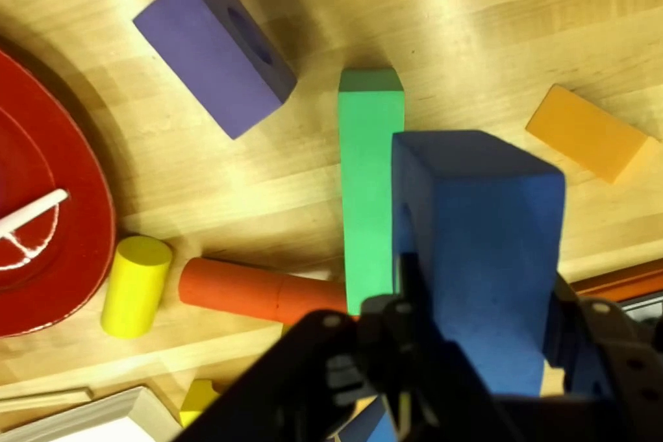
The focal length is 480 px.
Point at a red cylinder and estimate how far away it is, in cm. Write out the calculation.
Location: (258, 289)
Edges: (258, 318), (266, 269)
Span in the image = √((266 - 258)² + (318 - 269)²) = 50 px
Physical span ≈ 3.7 cm
Depth = focal length × physical span / span in the image = 480 × 3.7 / 50 = 35.5 cm
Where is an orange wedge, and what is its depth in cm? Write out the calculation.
Location: (585, 134)
Edges: (536, 108), (643, 167)
Span in the image = √((643 - 536)² + (167 - 108)²) = 122 px
Physical span ≈ 8.2 cm
Depth = focal length × physical span / span in the image = 480 × 8.2 / 122 = 32.3 cm
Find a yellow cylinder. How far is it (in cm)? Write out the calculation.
Location: (136, 289)
Edges: (124, 338), (148, 236)
Span in the image = √((148 - 124)² + (338 - 236)²) = 105 px
Physical span ≈ 8.2 cm
Depth = focal length × physical span / span in the image = 480 × 8.2 / 105 = 37.5 cm
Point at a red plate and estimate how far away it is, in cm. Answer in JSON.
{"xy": [89, 226], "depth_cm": 34.7}
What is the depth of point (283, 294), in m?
0.354
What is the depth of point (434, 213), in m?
0.129
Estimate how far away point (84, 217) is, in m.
0.345
